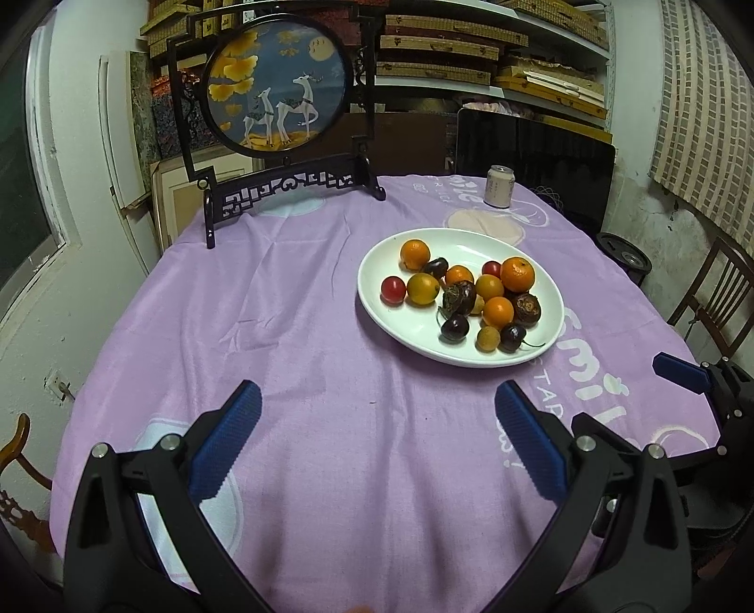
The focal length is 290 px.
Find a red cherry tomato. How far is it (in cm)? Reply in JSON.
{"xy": [392, 289], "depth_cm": 32.5}
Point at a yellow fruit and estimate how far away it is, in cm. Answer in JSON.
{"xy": [423, 289], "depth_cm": 31.9}
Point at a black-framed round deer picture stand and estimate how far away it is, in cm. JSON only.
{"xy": [281, 95], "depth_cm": 42.7}
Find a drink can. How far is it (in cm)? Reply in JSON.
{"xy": [500, 186], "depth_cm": 56.6}
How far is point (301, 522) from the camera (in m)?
0.161
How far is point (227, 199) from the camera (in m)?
0.511
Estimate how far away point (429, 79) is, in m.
0.998
